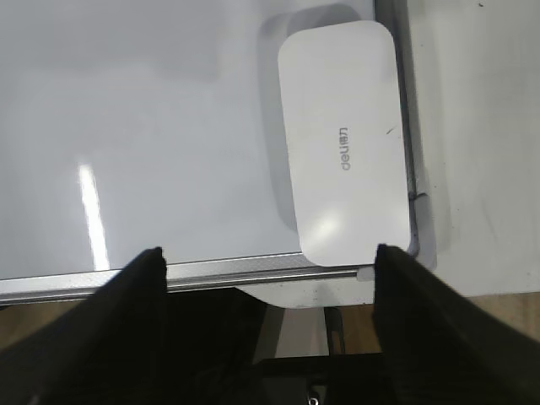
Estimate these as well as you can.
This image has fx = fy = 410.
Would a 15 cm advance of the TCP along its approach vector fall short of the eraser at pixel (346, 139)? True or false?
false

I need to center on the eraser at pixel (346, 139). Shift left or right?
Looks like right.

